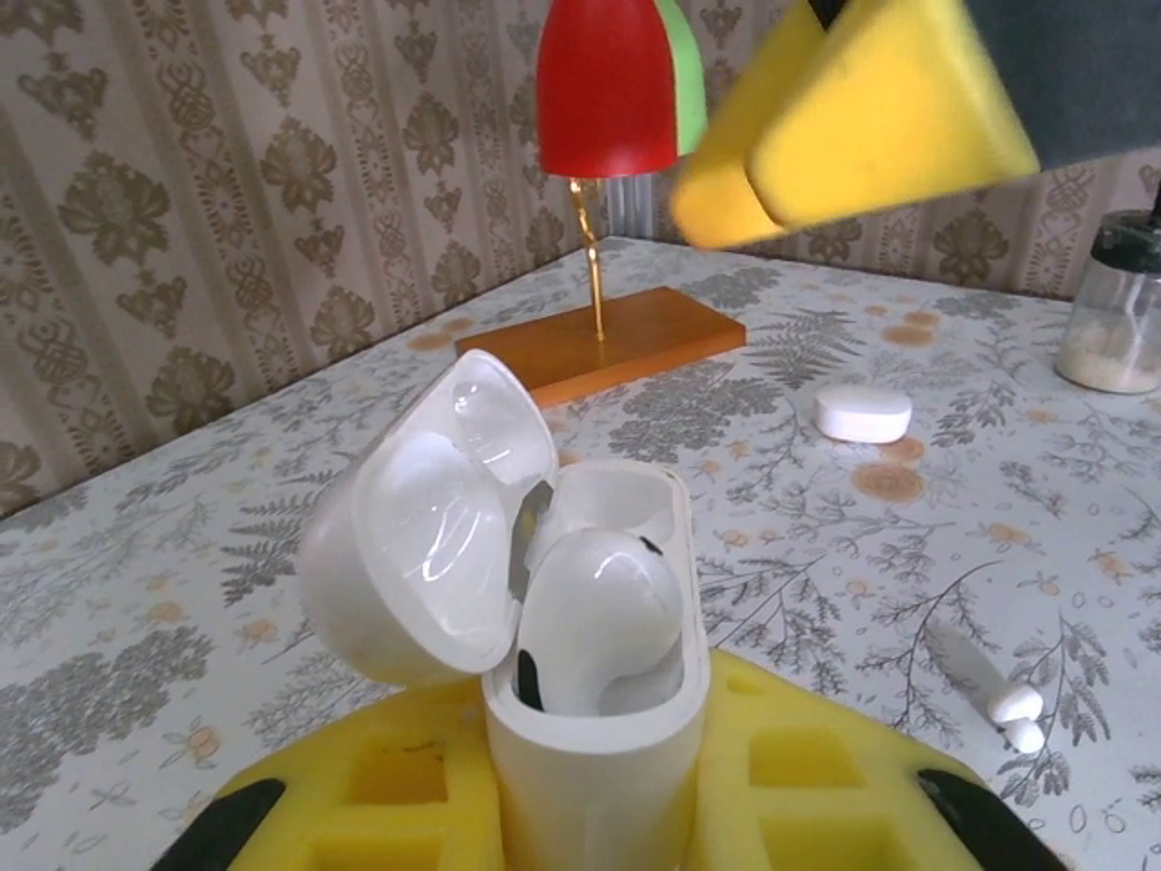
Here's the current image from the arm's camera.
Tell me how wide the small white oval case at pixel (862, 414) is. Give it in centimetres. Answer: approx. 3.8 cm
please estimate depth for the table at pixel (182, 545)
Give it in centimetres. Answer: approx. 41.2 cm
What would a ruler say the small white oval case at pixel (862, 414) is, lengthwise, in centimetres? Answer: approx. 5.6 cm
How far is the small white oval case at pixel (862, 414) away from the charging case at pixel (590, 726), in centimetres? Answer: approx. 41.9 cm
Which is closer to where the photo was taken from, the charging case at pixel (590, 726) or the small white oval case at pixel (862, 414)? Answer: the charging case
